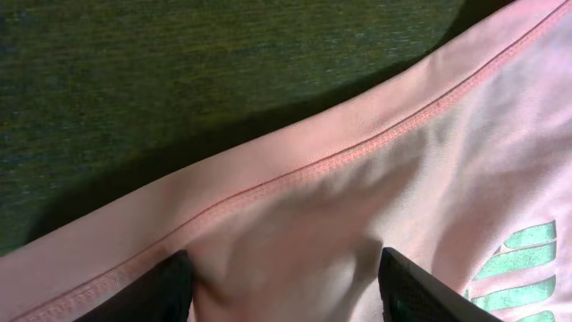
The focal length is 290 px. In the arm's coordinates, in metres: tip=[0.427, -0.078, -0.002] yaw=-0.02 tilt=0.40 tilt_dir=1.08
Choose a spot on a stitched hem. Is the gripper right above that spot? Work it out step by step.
Stitched hem: pixel (295, 174)
Going straight down, the gripper lands at: (281, 256)
Error right in the image: about 0.004 m
Error up in the image: about 0.029 m
Image right, in the arm's axes = (cos(yaw), sin(yaw)) = (cos(-0.02), sin(-0.02)) = (1.000, -0.020)
Image up, in the arm's axes = (-sin(yaw), cos(yaw)) = (0.020, 1.000)
Move = error right * image right + error up * image up = 0.004 * (1.000, -0.020) + 0.029 * (0.020, 1.000) = (0.005, 0.029) m
Target = tip + move = (0.427, -0.078) + (0.005, 0.029) = (0.432, -0.049) m
Length of the move = sqrt(0.005^2 + 0.029^2) = 0.029 m
Lined up (within 0.02 m)? 0.029 >= 0.02, so no
